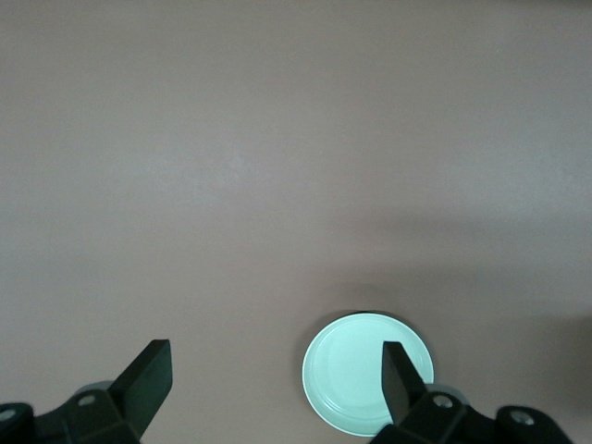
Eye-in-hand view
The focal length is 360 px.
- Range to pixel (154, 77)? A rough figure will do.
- 0.53 m.
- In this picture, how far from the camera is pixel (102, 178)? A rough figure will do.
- 0.54 m.
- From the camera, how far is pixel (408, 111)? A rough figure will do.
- 0.52 m.
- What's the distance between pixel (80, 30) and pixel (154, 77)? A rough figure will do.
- 0.13 m.
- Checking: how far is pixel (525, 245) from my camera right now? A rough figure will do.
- 0.52 m.
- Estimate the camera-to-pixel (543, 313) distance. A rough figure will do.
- 0.53 m.
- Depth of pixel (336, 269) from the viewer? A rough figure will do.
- 0.54 m.
